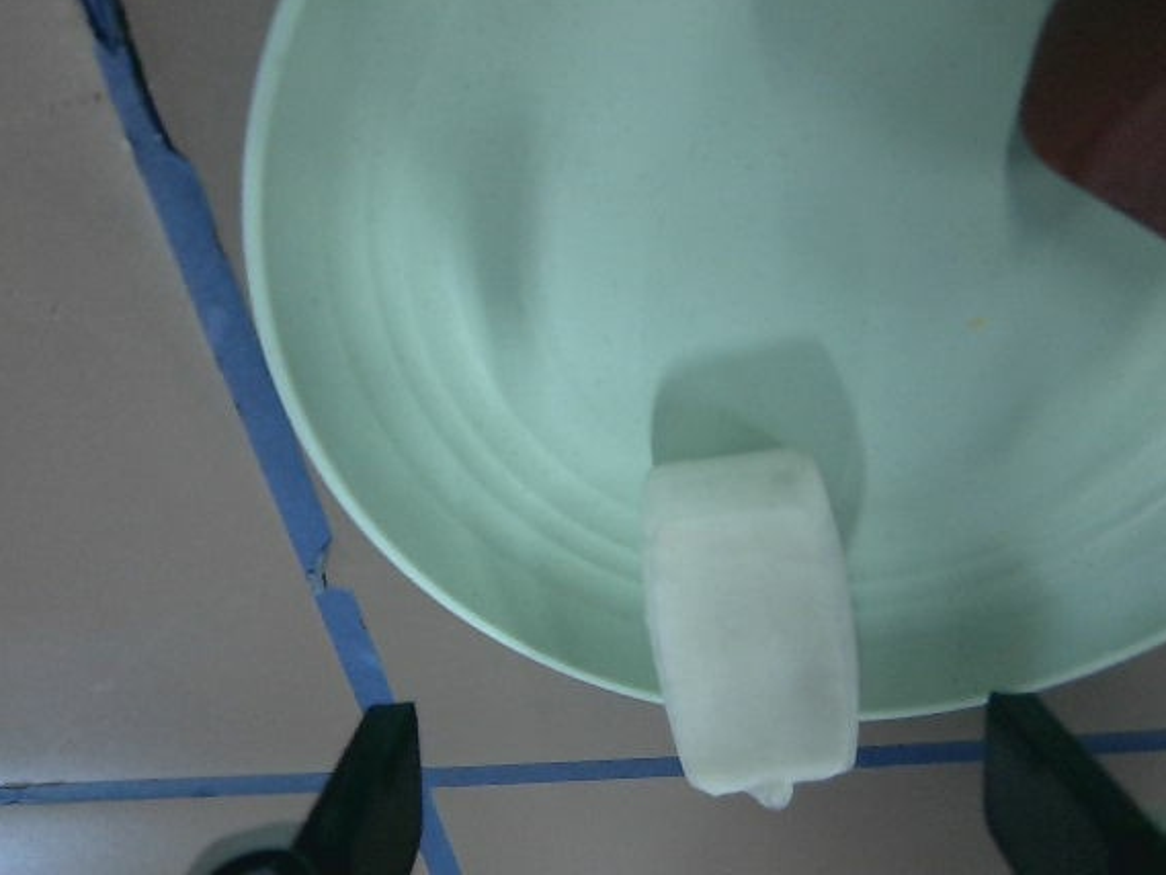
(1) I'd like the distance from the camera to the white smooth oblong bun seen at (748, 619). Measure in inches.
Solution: 6.6 inches.
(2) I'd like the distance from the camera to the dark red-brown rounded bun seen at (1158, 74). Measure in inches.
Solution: 4.5 inches.
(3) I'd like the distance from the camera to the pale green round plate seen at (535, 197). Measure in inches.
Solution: 6.0 inches.
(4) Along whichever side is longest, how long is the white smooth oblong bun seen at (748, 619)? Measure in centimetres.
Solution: 6.6 centimetres.
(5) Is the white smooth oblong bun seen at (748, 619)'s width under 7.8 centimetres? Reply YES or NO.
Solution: YES.
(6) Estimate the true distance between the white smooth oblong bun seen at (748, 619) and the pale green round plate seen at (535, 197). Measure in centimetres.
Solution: 8.2 centimetres.
